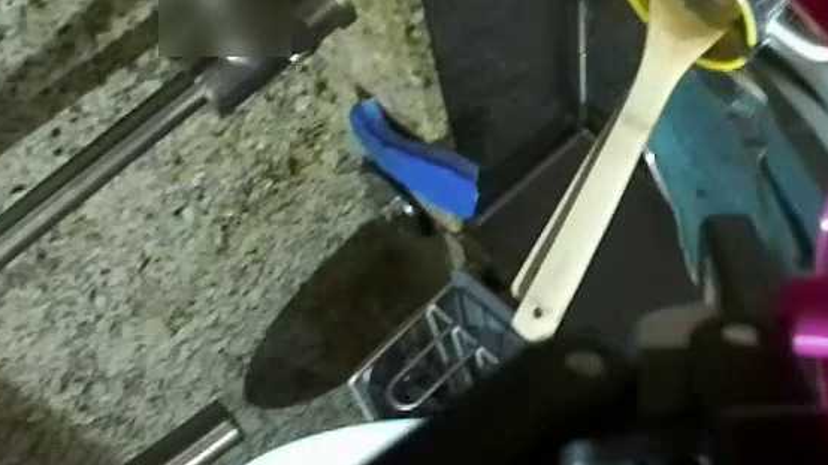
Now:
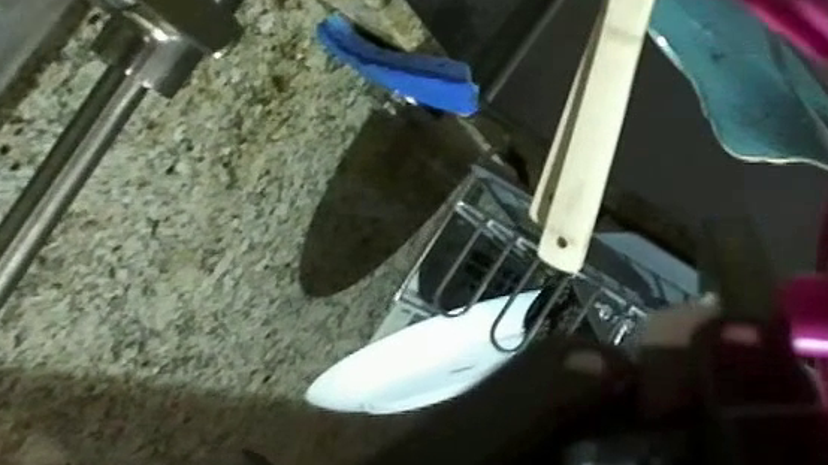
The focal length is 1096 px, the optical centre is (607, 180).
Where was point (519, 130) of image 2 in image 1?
[500, 253]
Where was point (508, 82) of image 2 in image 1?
[500, 211]
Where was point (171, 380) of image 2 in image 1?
[98, 438]
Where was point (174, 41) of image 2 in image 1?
[244, 63]
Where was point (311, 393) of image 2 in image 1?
out of view
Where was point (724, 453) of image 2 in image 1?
on the gripper
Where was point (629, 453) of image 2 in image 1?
on the gripper
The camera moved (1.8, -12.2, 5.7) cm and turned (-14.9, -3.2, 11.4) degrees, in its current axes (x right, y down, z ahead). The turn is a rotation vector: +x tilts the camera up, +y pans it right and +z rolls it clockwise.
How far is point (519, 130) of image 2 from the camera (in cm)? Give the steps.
Same point in image 1: (500, 253)
Lens distortion: small
With the camera's turn undone = (500, 253) rotated by (14.9, 3.2, -11.4) degrees = (548, -19)
Parallax in y = -19 - 130 = -149 px
Pixels from centre = -19 - 180 = -199 px
Depth = (focal length * move down - pixels from centre * move ahead) / parallax = (1096 * (-12.2) - (-199) * 5.7) / (-149) = (-13371.2 - (-1134.3)) / (-149) = -12236.9 / (-149) = 82.1 cm
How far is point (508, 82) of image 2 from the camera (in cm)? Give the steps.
Same point in image 1: (500, 211)
Lens distortion: small
With the camera's turn undone = (500, 211) rotated by (14.9, 3.2, -11.4) degrees = (539, -61)
Parallax in y = -61 - 82 = -143 px
Pixels from centre = -61 - 180 = -241 px
Depth = (focal length * move down - pixels from centre * move ahead) / parallax = (1096 * (-12.2) - (-241) * 5.7) / (-143) = (-13371.2 - (-1373.7)) / (-143) = -11997.5 / (-143) = 83.9 cm
